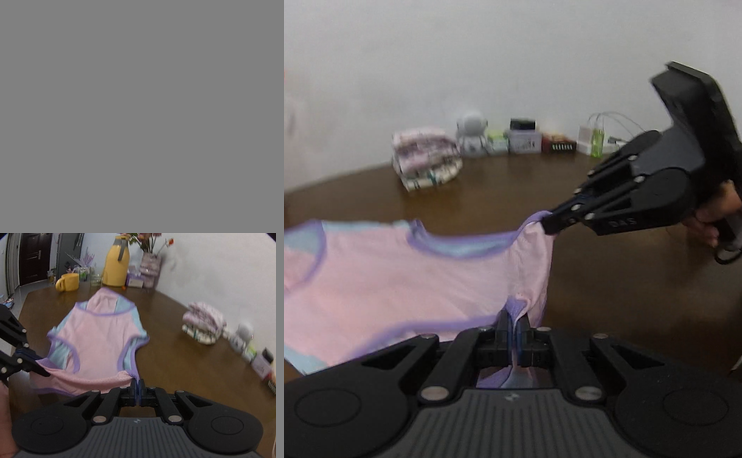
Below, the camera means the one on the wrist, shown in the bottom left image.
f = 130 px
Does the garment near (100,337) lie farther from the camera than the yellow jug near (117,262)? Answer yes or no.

no

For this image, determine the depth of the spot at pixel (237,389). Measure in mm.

275 millimeters

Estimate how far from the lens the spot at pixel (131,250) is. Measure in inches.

34.7 inches

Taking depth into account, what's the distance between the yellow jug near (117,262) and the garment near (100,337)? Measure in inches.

20.3 inches

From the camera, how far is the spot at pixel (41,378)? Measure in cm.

15.8 centimeters

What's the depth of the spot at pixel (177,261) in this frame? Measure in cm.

62.1 centimeters

